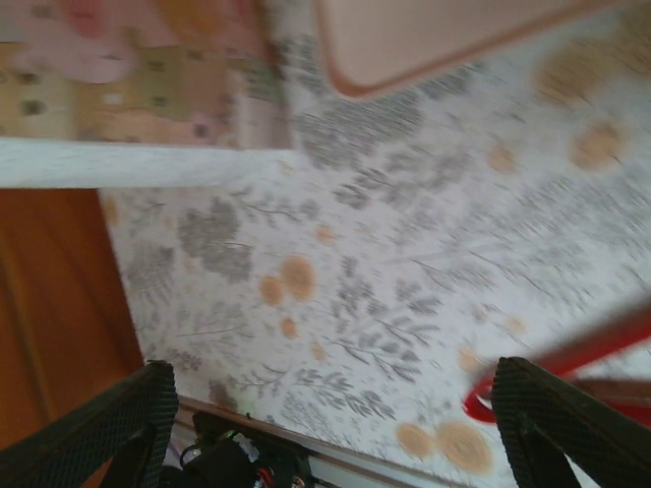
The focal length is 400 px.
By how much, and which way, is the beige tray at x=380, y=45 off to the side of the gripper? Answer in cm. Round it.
Right by 3 cm.
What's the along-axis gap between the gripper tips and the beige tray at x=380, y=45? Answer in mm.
Around 208 mm.
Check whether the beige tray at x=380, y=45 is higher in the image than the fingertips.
Yes.
